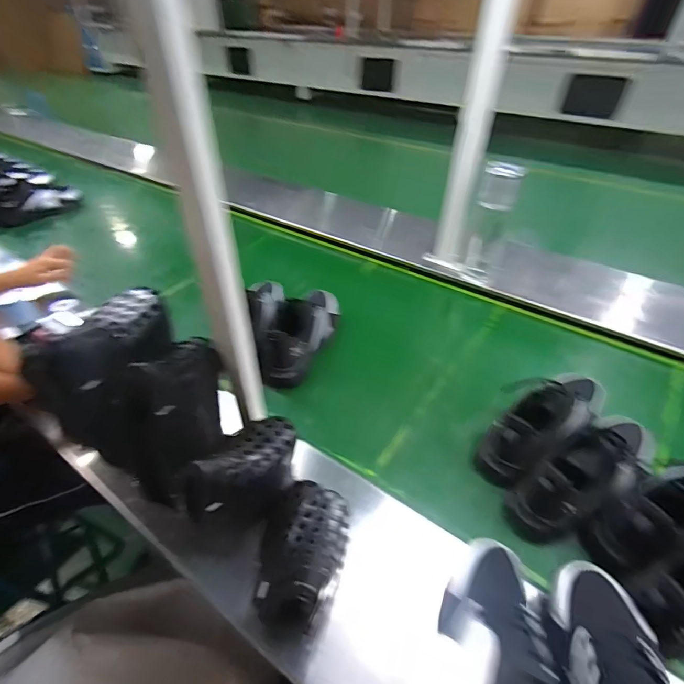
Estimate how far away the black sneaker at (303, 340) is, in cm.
77.2
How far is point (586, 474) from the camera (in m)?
0.52
